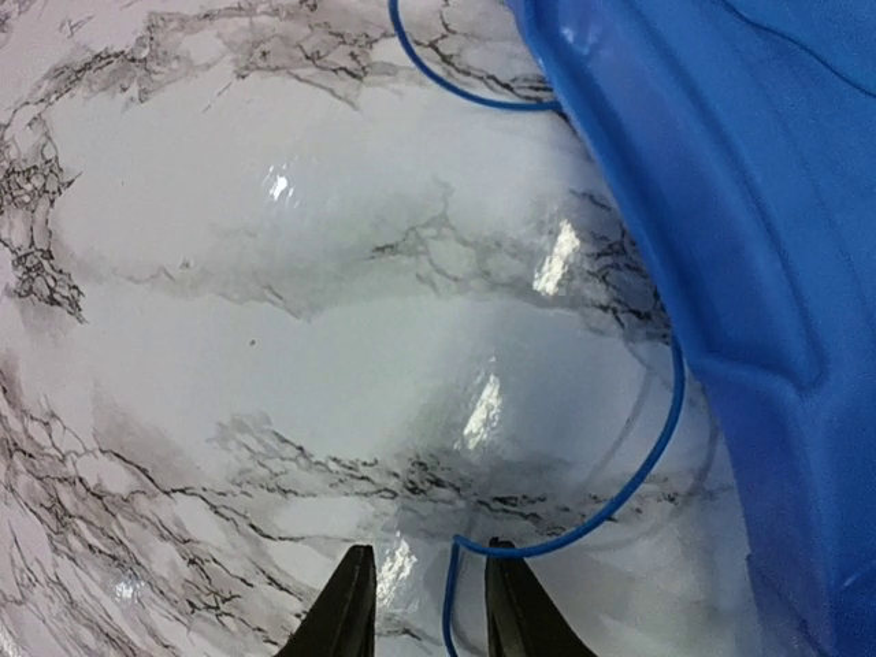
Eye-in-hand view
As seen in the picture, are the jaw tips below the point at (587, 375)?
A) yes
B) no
A) yes
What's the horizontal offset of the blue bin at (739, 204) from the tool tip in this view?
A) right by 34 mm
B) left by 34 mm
A) right by 34 mm
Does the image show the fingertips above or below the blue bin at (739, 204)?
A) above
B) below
B) below
